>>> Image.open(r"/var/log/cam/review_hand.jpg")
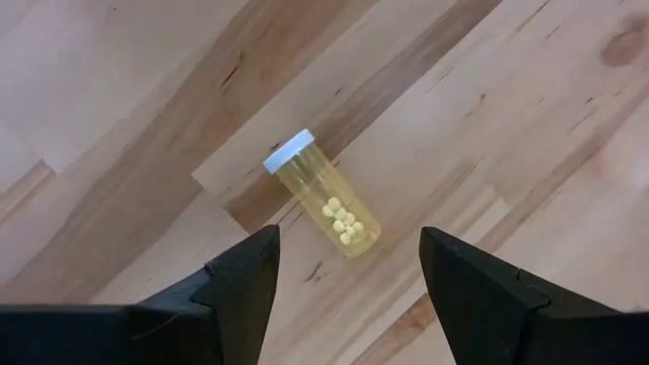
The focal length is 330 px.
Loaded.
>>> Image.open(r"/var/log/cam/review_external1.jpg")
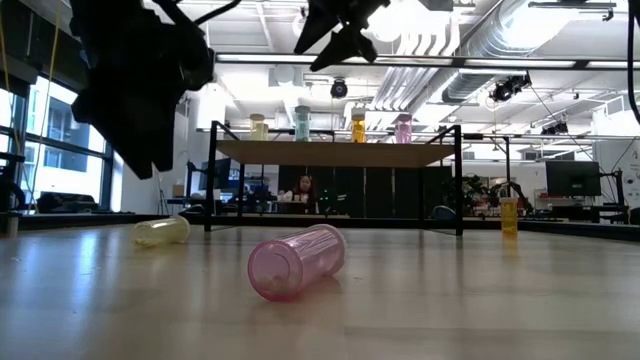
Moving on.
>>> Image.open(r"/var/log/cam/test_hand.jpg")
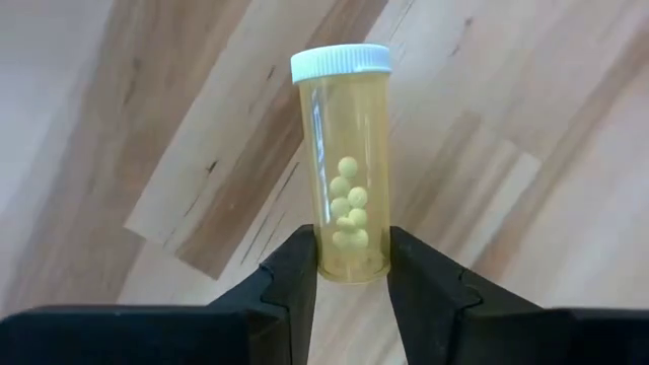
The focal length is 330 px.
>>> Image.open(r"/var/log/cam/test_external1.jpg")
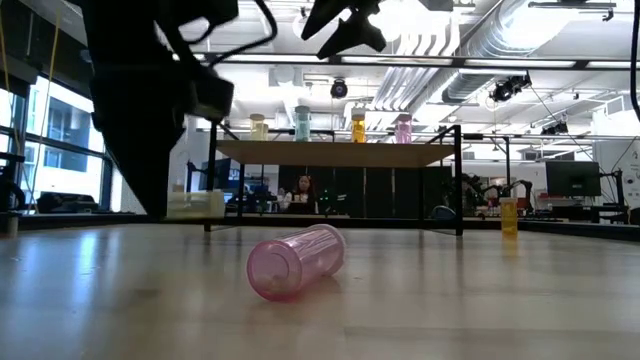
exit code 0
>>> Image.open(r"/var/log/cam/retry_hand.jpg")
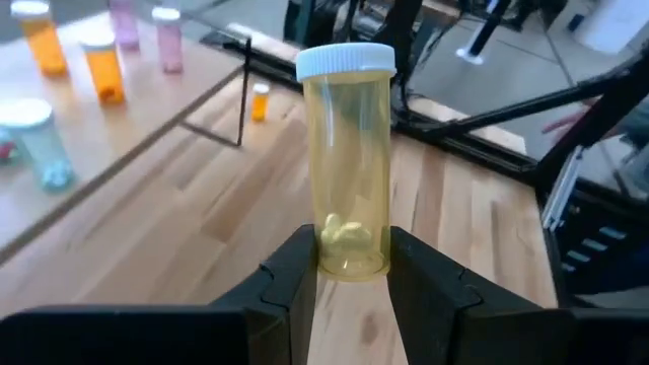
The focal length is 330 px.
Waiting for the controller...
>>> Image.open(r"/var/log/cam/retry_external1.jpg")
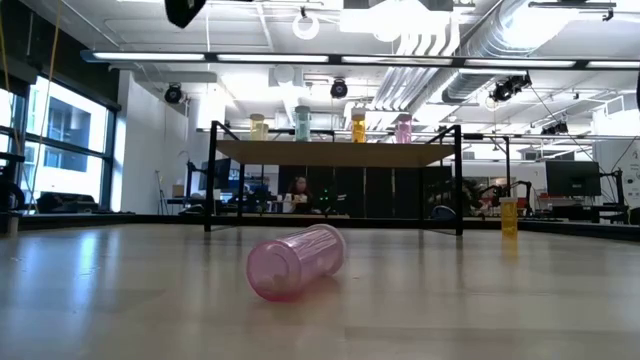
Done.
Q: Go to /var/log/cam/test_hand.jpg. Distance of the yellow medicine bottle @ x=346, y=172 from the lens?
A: approximately 91 millimetres
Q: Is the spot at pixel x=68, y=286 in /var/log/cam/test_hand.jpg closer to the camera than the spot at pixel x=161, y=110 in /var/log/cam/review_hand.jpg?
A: yes
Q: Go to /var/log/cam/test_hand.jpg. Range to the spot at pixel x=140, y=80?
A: approximately 130 millimetres
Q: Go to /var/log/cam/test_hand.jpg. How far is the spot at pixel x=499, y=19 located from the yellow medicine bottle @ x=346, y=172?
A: approximately 93 millimetres
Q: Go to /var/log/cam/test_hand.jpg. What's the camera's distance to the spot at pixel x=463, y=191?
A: approximately 135 millimetres
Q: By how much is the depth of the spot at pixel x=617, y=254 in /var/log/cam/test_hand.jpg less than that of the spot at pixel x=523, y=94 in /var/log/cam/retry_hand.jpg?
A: 2796 millimetres
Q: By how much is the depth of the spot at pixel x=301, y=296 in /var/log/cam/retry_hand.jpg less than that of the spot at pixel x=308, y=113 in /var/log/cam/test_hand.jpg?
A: 26 millimetres
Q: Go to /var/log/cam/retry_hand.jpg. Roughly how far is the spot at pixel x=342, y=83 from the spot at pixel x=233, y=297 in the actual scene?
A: approximately 59 millimetres
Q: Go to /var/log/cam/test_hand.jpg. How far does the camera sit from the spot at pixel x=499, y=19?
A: approximately 126 millimetres
